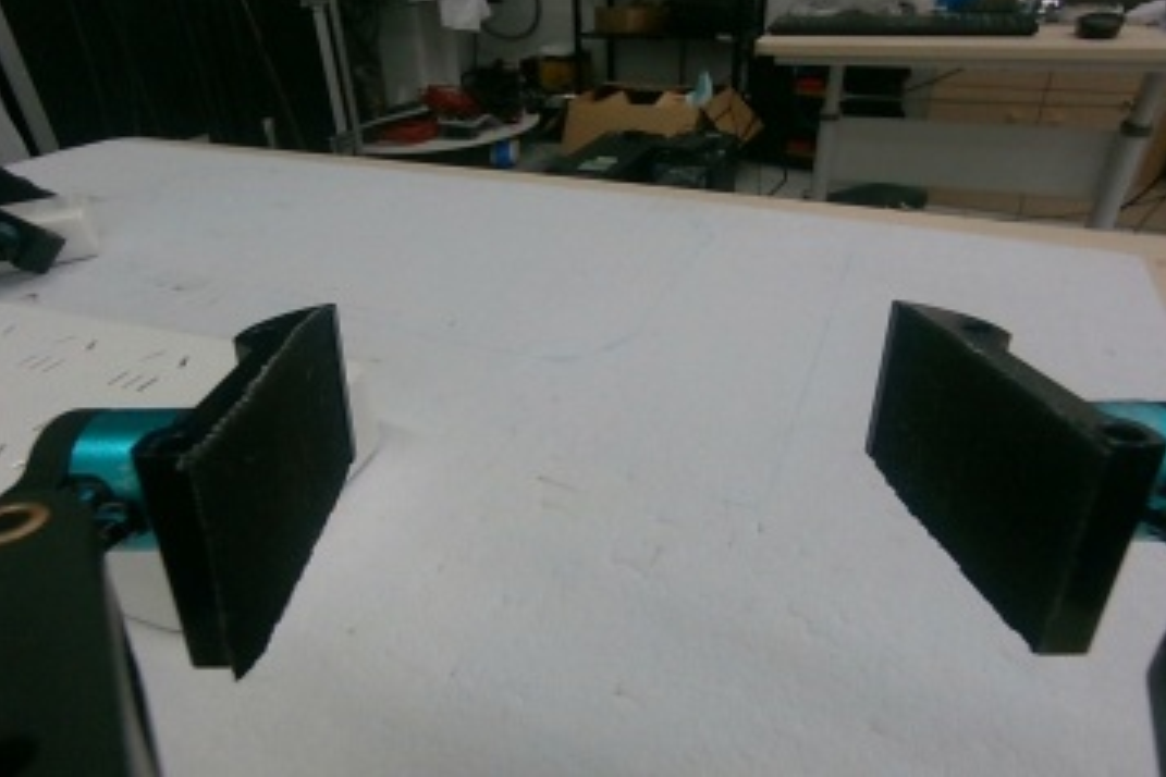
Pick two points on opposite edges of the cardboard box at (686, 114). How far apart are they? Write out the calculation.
True span ≈ 71.9 cm
Endpoints: (568, 121), (754, 111)
Span in the image = √((754 - 568)² + (121 - 111)²) = 186 px
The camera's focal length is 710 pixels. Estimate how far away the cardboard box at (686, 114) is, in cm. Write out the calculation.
Depth = focal length · true span / span in the image = 710 · 71.9 / 186 = 274.5 cm
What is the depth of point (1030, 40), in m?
1.170
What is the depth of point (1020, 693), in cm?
15.2
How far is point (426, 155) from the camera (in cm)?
302.2
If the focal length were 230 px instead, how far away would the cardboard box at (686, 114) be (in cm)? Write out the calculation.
Depth = focal length · true span / span in the image = 230 · 71.9 / 186 = 88.9 cm
